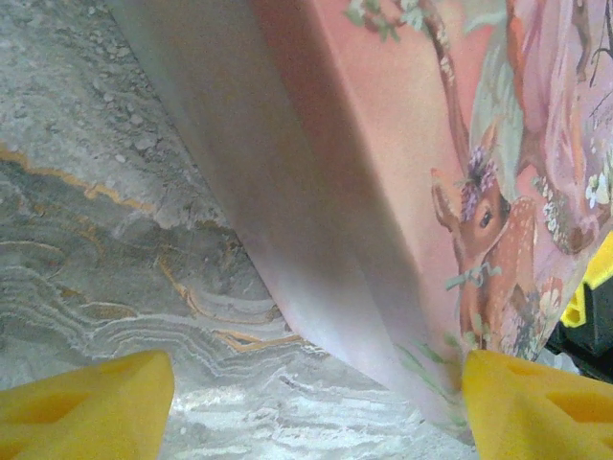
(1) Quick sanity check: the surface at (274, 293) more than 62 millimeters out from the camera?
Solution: Yes.
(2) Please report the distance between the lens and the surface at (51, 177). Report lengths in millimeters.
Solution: Approx. 108 millimeters.
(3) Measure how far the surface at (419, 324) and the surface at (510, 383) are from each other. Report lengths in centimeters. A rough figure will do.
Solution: Approx. 2 centimeters.
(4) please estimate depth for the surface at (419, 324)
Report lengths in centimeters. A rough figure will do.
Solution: Approx. 9 centimeters.
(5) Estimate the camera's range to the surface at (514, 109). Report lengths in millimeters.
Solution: Approx. 97 millimeters.
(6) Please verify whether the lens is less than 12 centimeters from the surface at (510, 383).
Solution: Yes.
